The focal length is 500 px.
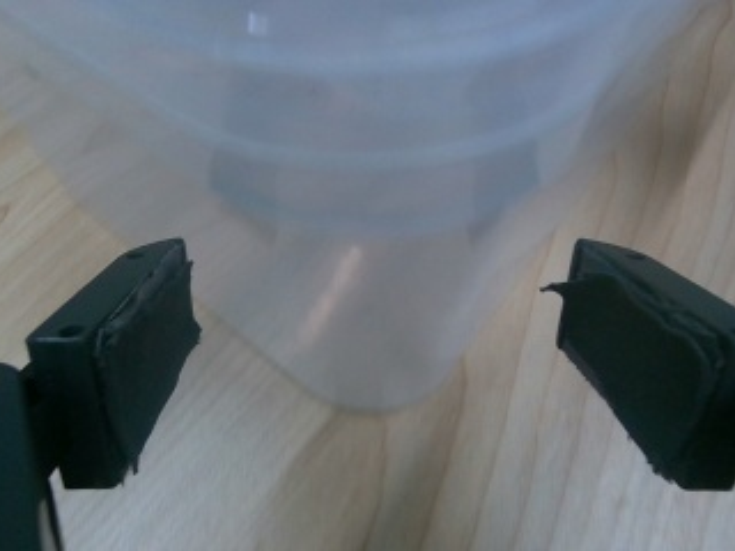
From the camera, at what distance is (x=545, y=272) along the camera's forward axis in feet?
0.54

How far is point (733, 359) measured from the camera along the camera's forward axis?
6.7 centimetres

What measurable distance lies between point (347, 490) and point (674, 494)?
0.268ft

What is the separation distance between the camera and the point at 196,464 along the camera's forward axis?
0.13 metres

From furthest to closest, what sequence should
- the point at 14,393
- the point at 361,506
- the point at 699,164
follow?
the point at 699,164 → the point at 361,506 → the point at 14,393

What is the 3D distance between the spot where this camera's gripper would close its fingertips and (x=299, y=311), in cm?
5.2

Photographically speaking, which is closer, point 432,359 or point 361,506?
point 361,506

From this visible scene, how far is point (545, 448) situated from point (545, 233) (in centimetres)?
7.4

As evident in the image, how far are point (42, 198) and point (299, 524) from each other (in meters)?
0.16

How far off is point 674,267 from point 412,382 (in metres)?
0.10

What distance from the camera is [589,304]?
9.5 cm

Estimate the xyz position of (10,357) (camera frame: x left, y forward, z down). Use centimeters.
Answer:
(11.2, 15.0, 2.6)

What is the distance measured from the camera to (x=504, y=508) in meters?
0.13

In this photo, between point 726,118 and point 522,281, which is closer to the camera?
point 522,281

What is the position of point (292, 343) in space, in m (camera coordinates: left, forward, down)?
(0.023, 0.152, 0.021)

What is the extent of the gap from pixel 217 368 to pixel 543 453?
9.4 centimetres

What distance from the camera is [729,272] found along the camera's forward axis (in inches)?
6.49

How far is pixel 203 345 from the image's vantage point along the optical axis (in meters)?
0.15

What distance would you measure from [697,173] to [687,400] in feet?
0.49

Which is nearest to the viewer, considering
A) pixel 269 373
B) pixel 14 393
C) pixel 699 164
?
pixel 14 393

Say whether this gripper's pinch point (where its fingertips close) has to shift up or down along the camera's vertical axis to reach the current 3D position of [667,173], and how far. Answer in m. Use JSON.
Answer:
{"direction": "up", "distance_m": 0.040}

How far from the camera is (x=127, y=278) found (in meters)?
0.08

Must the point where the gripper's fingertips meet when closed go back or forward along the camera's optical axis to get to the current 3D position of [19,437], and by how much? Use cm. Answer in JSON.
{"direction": "back", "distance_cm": 5.8}

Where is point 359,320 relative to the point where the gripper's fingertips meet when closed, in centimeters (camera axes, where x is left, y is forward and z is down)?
(0.6, 4.4, 1.2)

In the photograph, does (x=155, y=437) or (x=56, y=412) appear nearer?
(x=56, y=412)

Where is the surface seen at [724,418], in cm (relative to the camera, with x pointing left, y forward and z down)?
(-4.8, 7.0, 2.0)

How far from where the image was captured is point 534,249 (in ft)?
0.56
